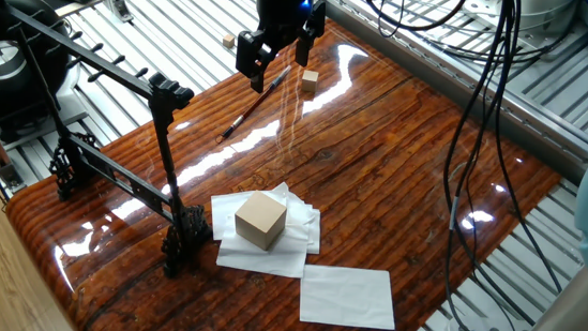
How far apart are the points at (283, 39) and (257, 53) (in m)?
0.04
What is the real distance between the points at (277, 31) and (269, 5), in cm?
4.6
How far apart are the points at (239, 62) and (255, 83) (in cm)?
4.2
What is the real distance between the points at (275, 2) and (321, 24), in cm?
12.4
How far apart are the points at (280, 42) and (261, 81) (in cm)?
6.6
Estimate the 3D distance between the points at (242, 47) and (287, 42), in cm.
7.1
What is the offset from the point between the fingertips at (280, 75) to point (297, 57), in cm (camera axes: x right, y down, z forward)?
2.7, -3.1, 1.6
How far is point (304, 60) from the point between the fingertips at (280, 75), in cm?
4.5
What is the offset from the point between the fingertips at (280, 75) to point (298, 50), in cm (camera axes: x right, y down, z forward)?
2.8, -3.8, 0.5
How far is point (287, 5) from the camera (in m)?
0.61
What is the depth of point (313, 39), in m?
0.72
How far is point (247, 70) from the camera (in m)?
0.66
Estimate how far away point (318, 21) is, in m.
0.70
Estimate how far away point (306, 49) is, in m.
0.73
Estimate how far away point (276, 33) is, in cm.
65.8
